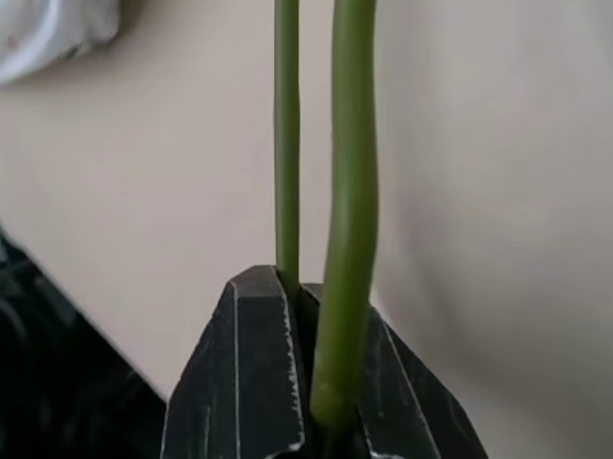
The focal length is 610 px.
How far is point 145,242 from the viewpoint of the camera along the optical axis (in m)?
0.154

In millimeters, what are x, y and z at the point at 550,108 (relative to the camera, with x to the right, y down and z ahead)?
(36, -18, 95)

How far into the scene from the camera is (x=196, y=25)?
134 millimetres

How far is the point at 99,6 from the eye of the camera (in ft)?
0.498

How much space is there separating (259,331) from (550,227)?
1.97 inches

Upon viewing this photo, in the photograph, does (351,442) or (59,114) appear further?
(59,114)

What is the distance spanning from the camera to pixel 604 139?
0.091m

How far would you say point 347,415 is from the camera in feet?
0.207

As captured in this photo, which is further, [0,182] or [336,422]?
[0,182]

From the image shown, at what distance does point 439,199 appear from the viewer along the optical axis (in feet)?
0.348

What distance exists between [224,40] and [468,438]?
9.5cm

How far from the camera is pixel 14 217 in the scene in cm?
19.9

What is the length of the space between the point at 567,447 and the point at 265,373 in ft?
0.186

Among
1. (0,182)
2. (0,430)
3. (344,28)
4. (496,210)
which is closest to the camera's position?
(344,28)

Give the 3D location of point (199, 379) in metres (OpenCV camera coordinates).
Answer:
(-0.012, 0.016, 0.066)

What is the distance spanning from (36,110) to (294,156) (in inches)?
4.63

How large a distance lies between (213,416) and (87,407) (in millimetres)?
292

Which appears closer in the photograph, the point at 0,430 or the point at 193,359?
the point at 193,359

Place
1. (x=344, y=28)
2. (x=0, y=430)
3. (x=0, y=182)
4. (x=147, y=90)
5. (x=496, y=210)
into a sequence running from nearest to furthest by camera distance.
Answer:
(x=344, y=28) < (x=496, y=210) < (x=147, y=90) < (x=0, y=182) < (x=0, y=430)

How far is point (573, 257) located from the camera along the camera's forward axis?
9.4 cm

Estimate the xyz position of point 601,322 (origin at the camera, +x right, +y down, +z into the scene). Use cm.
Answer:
(4.3, 1.4, 9.3)

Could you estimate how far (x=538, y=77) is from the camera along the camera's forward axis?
0.095 metres
